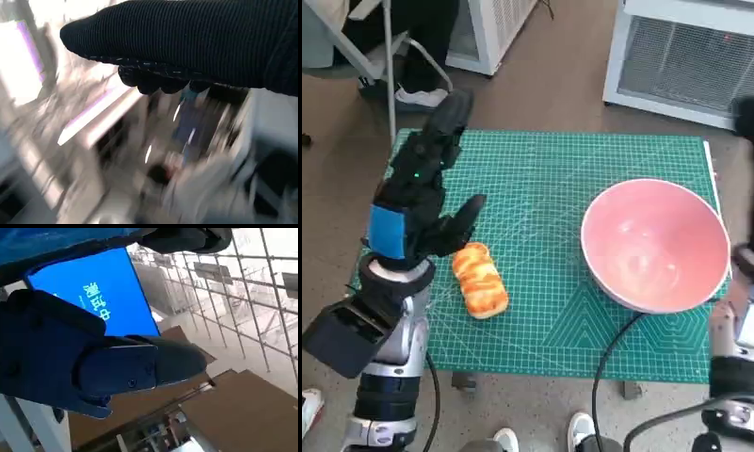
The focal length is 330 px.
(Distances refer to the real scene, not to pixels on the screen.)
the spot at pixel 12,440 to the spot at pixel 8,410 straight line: 10 cm
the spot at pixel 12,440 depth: 101 cm
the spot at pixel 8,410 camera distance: 98 cm
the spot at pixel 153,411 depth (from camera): 336 cm
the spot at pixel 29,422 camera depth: 99 cm
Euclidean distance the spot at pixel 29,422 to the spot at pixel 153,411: 246 cm
